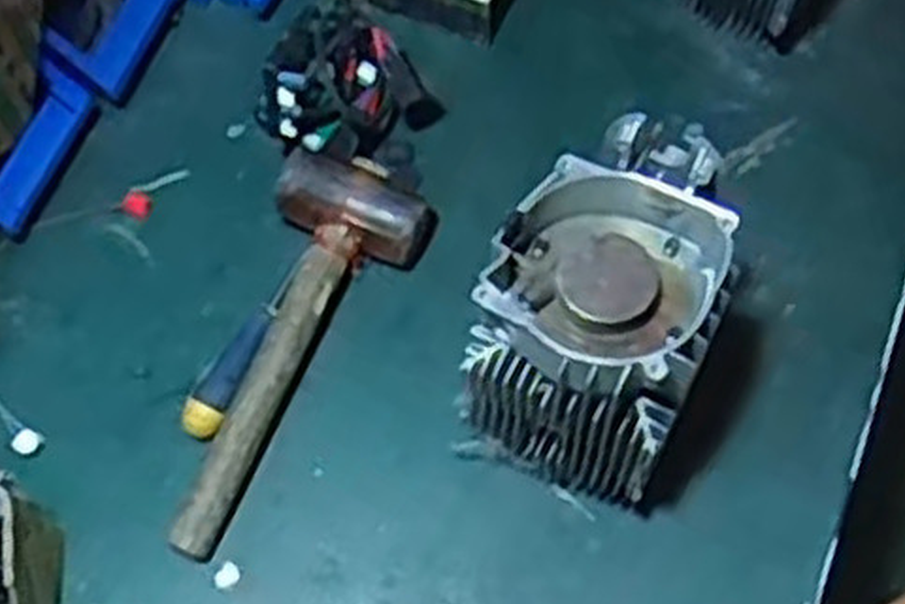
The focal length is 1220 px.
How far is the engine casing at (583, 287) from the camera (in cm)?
71.7
